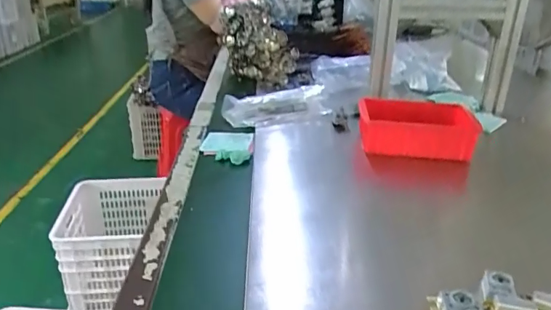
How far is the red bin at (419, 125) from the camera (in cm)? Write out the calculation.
Edges: (358, 122), (481, 131)
True span ~ 22.3 cm
Span in pixels = sqrt((481 - 358)**2 + (131 - 122)**2) = 123 px
Focal length ~ 460 px
Depth = focal length * true span / span in pixels = 460 * 22.3 / 123 = 83.4 cm
